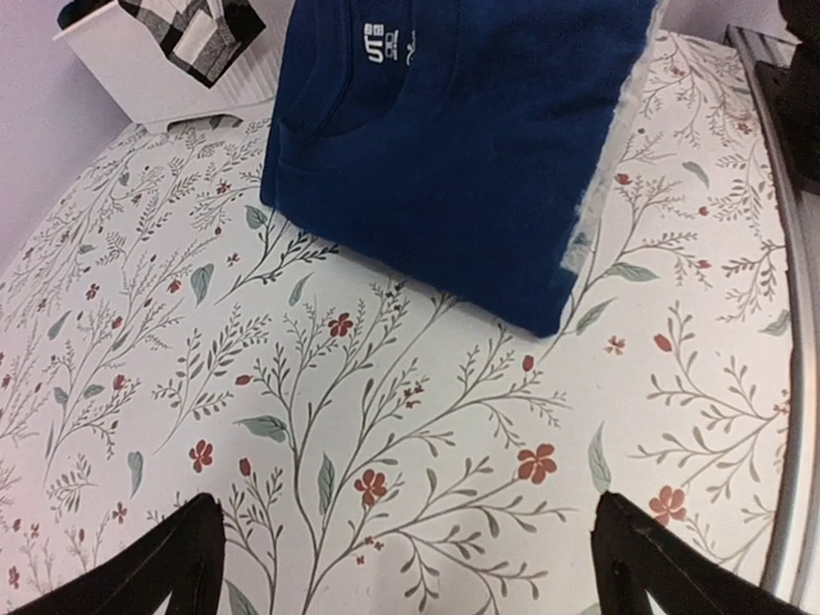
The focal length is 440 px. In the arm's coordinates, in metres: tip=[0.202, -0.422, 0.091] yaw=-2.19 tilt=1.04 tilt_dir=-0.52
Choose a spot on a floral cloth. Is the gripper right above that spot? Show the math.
Floral cloth: pixel (405, 455)
Where the gripper would land: (445, 538)
Error right in the image ≈ -0.016 m
Error up in the image ≈ 0.039 m
Image right, in the arm's axes = (cos(yaw), sin(yaw)) = (cos(-2.19), sin(-2.19)) = (-0.580, -0.814)
Image up, in the arm's axes = (-sin(yaw), cos(yaw)) = (0.814, -0.580)
Move = error right * image right + error up * image up = -0.016 * (-0.580, -0.814) + 0.039 * (0.814, -0.580) = (0.041, -0.010) m
Goal = tip + move = (0.202, -0.422) + (0.041, -0.010) = (0.243, -0.432) m
Length of the move = sqrt(0.041^2 + (-0.010)^2) = 0.042 m
Lined up (within 0.02 m)? 0.042 >= 0.02, so no
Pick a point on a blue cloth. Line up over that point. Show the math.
Blue cloth: pixel (440, 159)
Where the gripper would land: (445, 538)
Error right in the image ≈ 0.012 m
Error up in the image ≈ 0.154 m
Image right, in the arm's axes = (cos(yaw), sin(yaw)) = (cos(-2.19), sin(-2.19)) = (-0.580, -0.814)
Image up, in the arm's axes = (-sin(yaw), cos(yaw)) = (0.814, -0.580)
Move = error right * image right + error up * image up = 0.012 * (-0.580, -0.814) + 0.154 * (0.814, -0.580) = (0.118, -0.099) m
Goal = tip + move = (0.202, -0.422) + (0.118, -0.099) = (0.320, -0.521) m
Length of the move = sqrt(0.118^2 + (-0.099)^2) = 0.154 m
Lined up before the move (within 0.02 m)? 0.154 >= 0.02, so no
